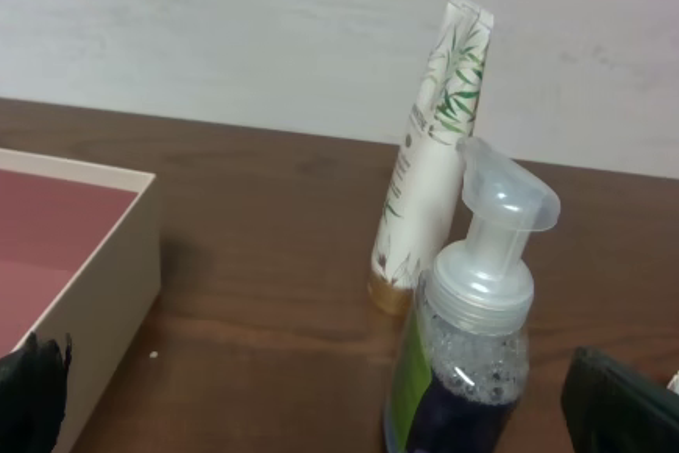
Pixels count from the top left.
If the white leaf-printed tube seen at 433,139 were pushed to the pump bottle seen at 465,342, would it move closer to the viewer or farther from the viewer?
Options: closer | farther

closer

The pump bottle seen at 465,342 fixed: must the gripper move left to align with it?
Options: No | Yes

No

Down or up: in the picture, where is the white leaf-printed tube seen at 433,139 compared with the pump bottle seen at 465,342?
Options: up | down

up

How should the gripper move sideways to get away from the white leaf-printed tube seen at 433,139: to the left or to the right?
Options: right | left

left

